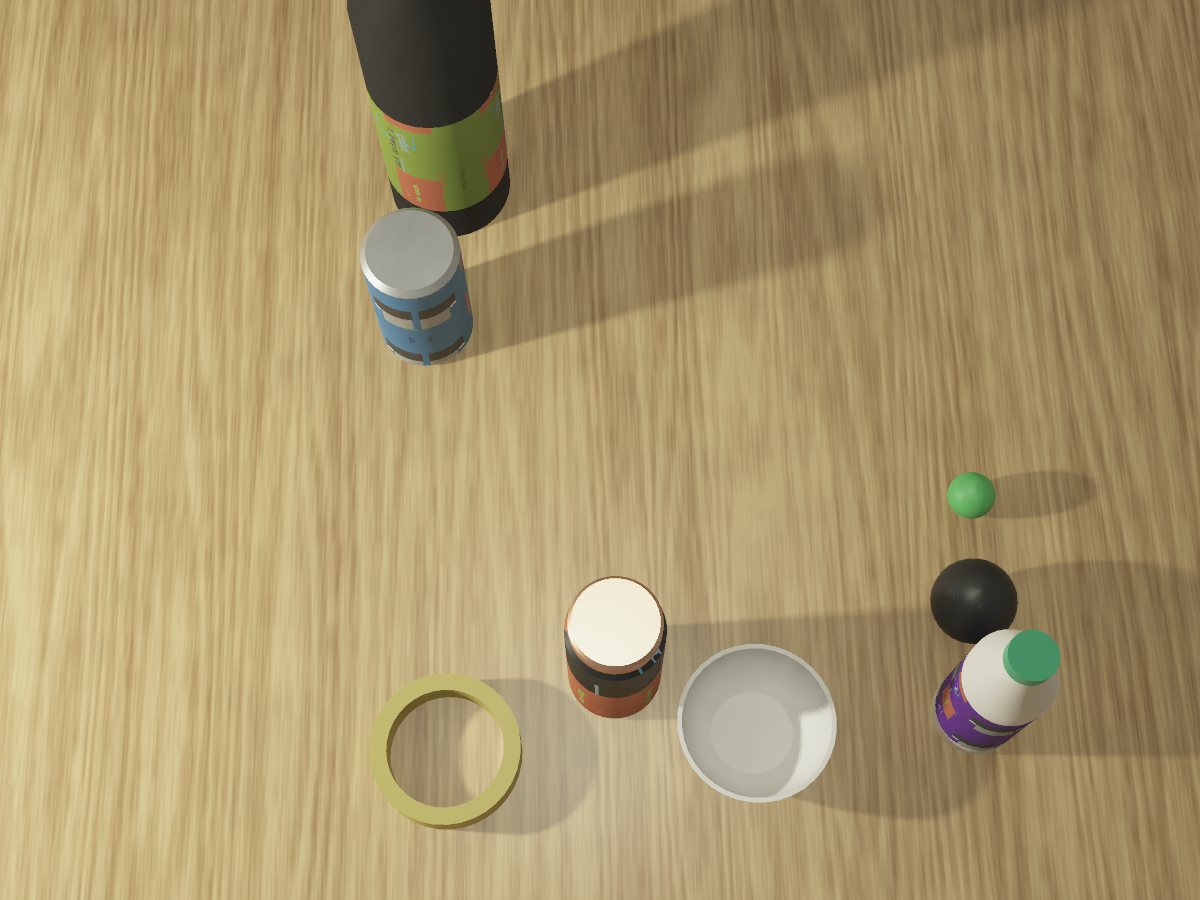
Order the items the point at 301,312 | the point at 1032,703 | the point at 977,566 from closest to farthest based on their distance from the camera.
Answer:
1. the point at 1032,703
2. the point at 977,566
3. the point at 301,312

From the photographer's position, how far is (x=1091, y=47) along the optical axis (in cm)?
129.8

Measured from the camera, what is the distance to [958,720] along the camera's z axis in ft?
3.492

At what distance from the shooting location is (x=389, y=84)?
105.9 cm

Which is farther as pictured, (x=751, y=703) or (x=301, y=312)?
(x=301, y=312)

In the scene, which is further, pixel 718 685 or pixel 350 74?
pixel 350 74

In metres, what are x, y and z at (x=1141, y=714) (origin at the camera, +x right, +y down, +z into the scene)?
(0.359, 0.176, 1.125)

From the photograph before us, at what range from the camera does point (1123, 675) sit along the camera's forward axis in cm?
113.4

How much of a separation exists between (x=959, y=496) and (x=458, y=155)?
40.9 cm

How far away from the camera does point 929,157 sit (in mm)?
1266

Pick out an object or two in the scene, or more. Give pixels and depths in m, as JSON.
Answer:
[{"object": "ball", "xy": [973, 600], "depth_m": 1.094}]

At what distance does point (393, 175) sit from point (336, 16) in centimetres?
19.4

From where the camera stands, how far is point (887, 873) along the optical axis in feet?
3.578

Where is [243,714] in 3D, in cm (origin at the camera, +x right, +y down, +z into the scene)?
(-23.7, 17.6, 112.7)

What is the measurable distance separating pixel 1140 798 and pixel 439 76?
64.6cm

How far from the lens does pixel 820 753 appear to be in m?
1.087

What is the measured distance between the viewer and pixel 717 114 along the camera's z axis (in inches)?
50.36

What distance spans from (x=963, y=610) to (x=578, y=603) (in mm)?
266
